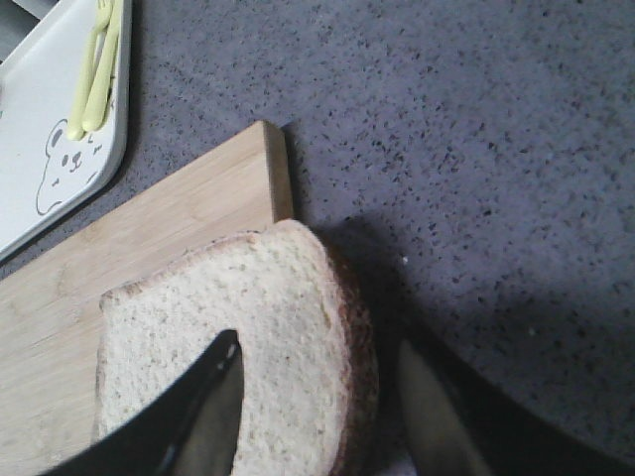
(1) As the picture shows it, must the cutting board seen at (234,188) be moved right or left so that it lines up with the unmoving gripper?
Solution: right
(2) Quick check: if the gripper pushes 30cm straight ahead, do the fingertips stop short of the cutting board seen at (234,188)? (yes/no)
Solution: no
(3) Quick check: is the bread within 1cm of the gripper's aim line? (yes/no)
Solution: no
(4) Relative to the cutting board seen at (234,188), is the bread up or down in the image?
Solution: down
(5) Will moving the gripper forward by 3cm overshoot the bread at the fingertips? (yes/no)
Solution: no
